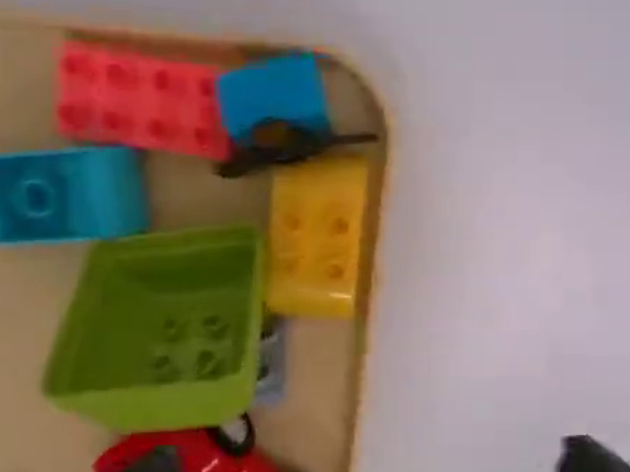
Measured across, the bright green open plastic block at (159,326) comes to 64 millimeters.
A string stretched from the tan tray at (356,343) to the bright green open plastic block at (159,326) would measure 73 millimeters.
